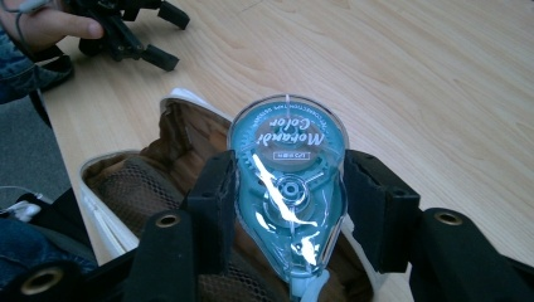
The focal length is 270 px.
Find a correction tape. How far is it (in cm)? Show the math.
Location: (287, 140)
Opposite edges: (287, 95), (287, 281)
Span in pixels = 281 - 95 = 186 px
True span ≈ 6.4 cm
Distance from the camera = focal length * true span / span in pixels = 270 * 6.4 / 186 = 9.3 cm
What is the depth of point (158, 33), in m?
0.404
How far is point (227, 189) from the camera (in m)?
0.076
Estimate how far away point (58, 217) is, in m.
0.340
